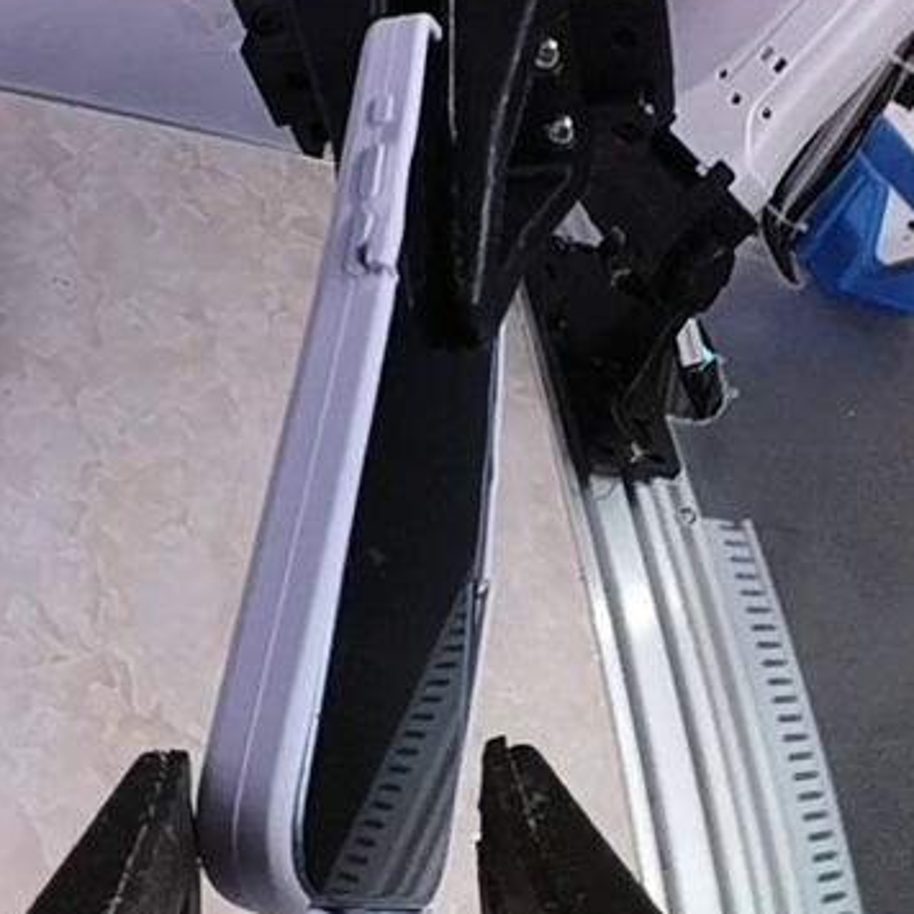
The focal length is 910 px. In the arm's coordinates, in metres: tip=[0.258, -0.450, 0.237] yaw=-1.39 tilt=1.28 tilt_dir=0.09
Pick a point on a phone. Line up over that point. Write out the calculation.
Phone: at (327, 835)
Going straight down, the gripper lands at: (330, 793)
Offset right in the picture ≈ 0.000 m
Offset up in the picture ≈ -0.005 m
Picture right, in the arm's axes = (cos(yaw), sin(yaw)) = (cos(-1.39), sin(-1.39)) = (0.180, -0.984)
Picture up, in the arm's axes = (-sin(yaw), cos(yaw)) = (0.984, 0.180)
Move = offset right * picture right + offset up * picture up = 0.000 * (0.180, -0.984) + (-0.005) * (0.984, 0.180) = (-0.005, -0.001) m
New position = tip + move = (0.258, -0.450) + (-0.005, -0.001) = (0.253, -0.451) m
Distance to move = sqrt((-0.005)^2 + (-0.001)^2) = 0.005 m
Lined up before moving (within 0.02 m)? 0.005 < 0.02, so yes
